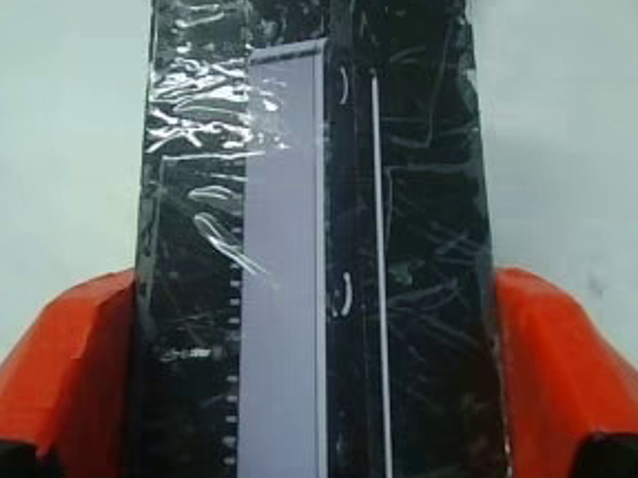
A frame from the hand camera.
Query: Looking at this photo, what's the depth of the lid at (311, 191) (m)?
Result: About 0.12 m.
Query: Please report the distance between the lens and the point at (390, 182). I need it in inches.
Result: About 5 in.
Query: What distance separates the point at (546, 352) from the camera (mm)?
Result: About 94 mm.
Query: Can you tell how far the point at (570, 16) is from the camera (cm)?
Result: About 19 cm.
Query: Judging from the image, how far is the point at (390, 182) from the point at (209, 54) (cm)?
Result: About 4 cm.
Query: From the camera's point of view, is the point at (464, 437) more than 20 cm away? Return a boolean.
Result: False
